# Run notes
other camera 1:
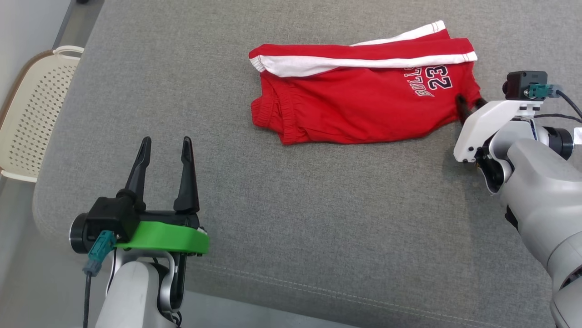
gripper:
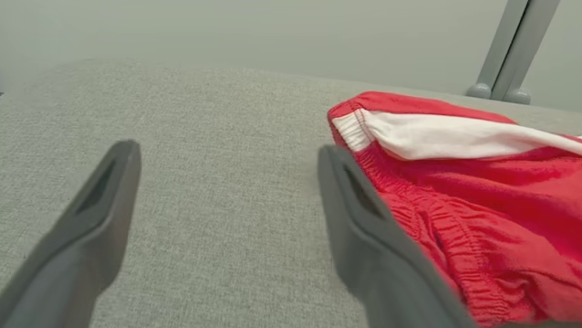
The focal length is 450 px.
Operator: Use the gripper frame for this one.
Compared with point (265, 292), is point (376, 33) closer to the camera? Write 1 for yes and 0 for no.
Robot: 0
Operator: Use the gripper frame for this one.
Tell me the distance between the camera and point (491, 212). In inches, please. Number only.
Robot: 10.3
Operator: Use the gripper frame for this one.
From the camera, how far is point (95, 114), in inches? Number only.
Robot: 14.0
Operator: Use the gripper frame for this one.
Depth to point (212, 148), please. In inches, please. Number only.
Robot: 13.0
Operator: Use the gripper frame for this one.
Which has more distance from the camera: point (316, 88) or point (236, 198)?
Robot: point (316, 88)
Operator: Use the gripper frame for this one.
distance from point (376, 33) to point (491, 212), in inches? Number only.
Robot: 23.6
